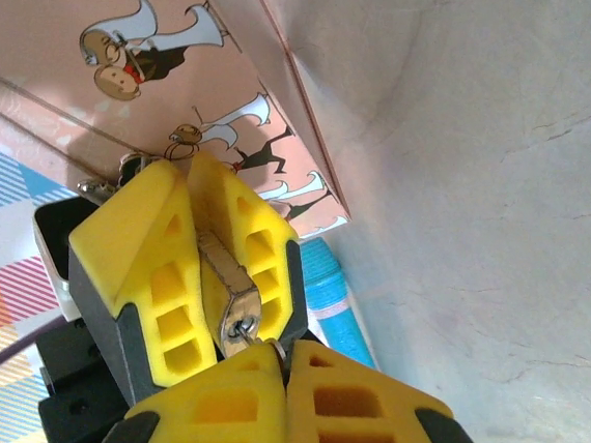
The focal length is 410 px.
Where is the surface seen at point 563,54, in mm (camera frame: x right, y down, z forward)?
(79, -50, 122)

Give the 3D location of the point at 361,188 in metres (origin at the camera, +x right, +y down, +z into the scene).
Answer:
(0.046, -0.023, 0.287)

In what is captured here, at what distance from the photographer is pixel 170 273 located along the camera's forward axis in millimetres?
107

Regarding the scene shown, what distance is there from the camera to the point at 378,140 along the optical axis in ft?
0.787

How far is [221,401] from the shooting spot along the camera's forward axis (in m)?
0.072

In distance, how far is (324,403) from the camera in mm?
72

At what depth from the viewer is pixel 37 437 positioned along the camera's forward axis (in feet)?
2.056

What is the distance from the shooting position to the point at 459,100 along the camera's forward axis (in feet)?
0.551

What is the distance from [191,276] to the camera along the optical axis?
0.360 ft

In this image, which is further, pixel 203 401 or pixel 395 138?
pixel 395 138

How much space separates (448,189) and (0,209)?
2.156 ft

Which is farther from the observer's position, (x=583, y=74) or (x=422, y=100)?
(x=422, y=100)

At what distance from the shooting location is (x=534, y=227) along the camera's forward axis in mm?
155

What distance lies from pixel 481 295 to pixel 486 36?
11.8cm

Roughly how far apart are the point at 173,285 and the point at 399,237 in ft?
0.589

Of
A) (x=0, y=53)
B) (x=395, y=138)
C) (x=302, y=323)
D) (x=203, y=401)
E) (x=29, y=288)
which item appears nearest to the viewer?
(x=203, y=401)

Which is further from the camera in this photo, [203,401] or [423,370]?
[423,370]

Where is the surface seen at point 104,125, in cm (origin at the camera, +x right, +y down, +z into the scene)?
(-6.0, -3.0, 12.3)

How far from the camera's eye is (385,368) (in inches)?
14.61

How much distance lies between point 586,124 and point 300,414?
120 mm

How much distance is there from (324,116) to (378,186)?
0.078 meters

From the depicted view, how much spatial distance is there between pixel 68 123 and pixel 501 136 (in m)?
0.150

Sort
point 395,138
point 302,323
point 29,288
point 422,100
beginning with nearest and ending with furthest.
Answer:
point 302,323 < point 422,100 < point 395,138 < point 29,288
